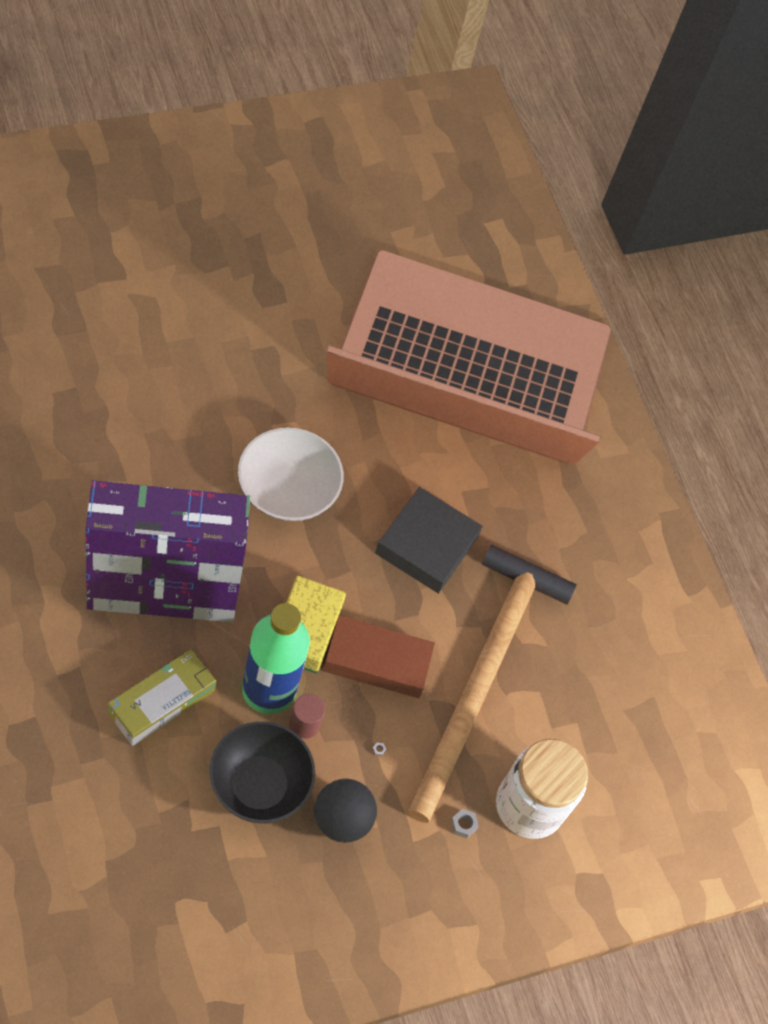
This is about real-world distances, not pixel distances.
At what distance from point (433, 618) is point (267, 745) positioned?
252 mm

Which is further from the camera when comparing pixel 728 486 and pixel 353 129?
pixel 728 486

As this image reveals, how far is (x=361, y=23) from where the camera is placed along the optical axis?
10.735ft

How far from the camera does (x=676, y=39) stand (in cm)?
273.9

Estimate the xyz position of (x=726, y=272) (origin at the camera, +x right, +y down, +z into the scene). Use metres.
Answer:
(0.643, -0.449, 3.113)

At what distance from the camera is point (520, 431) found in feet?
6.313

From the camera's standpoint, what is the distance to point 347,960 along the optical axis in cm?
170.8

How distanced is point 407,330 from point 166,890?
2.492 feet

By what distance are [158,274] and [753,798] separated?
0.955 metres

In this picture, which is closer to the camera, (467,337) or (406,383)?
(406,383)

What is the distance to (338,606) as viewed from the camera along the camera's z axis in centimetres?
185.5

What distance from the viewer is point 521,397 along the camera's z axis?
205.4 cm

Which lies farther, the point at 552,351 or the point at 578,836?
the point at 552,351

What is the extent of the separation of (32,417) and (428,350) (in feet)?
1.610

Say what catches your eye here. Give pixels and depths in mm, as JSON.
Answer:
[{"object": "block", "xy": [379, 657], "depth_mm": 1841}, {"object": "box", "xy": [164, 550], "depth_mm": 1714}]

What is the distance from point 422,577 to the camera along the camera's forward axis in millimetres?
1913

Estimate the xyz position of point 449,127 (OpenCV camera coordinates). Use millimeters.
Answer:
(89, -524, 2260)

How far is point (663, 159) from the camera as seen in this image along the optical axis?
2.867 metres
